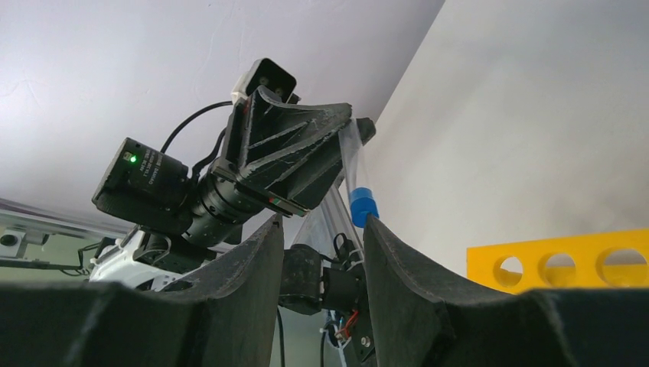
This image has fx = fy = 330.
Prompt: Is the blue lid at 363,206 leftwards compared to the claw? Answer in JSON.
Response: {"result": false}

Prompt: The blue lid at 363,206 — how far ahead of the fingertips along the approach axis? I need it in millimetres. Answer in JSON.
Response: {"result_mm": 5}

